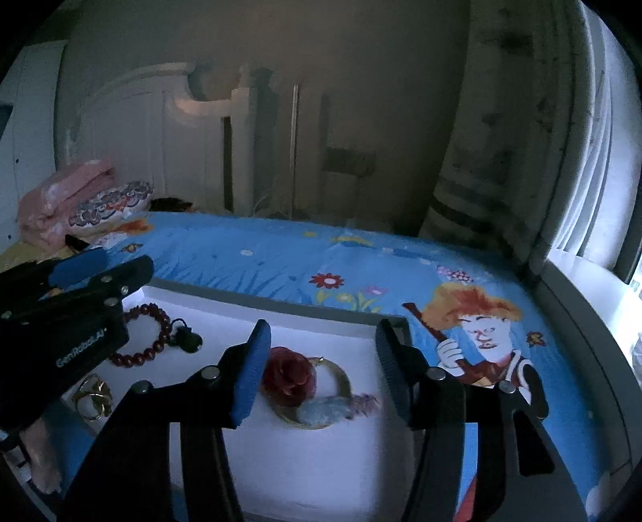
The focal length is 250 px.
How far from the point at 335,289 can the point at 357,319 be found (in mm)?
84

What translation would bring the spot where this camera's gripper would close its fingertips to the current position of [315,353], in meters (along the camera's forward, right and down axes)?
(0.077, -0.008, 0.040)

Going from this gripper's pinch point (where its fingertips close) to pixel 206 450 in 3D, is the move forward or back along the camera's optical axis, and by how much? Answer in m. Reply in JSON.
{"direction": "back", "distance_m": 0.086}

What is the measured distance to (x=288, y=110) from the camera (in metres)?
0.746

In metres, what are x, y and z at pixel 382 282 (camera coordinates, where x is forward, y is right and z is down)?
(0.314, 0.076, 0.022)

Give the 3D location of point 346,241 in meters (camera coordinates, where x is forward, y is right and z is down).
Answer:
(0.399, 0.037, -0.038)

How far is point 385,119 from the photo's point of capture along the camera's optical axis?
0.720 meters

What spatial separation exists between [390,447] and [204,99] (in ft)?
3.661

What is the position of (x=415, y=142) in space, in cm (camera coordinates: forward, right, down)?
(73.8, 32.0, -42.5)

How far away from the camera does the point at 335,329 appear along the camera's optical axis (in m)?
0.222

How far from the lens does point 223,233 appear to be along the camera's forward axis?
0.393 metres

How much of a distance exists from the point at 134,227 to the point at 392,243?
49.8 centimetres

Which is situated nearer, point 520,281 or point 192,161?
point 520,281

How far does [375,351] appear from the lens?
0.212 meters

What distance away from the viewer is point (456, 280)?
0.331 m

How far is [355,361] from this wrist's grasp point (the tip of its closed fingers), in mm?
91

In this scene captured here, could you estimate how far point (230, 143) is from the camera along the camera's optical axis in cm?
80.2

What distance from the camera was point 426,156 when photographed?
75.5cm

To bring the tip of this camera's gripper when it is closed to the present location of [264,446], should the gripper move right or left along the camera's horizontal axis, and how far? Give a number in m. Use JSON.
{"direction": "left", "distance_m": 0.041}

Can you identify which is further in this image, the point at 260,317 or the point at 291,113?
the point at 291,113

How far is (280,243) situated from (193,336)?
21.4 cm

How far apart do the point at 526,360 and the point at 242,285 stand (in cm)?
35.4

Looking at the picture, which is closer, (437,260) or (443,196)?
(437,260)

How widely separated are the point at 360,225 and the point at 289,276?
0.607 m

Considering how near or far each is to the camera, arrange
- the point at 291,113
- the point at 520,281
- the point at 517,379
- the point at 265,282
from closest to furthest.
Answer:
the point at 517,379, the point at 265,282, the point at 520,281, the point at 291,113

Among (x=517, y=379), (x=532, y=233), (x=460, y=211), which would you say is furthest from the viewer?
(x=460, y=211)

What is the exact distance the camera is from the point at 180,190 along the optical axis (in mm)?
923
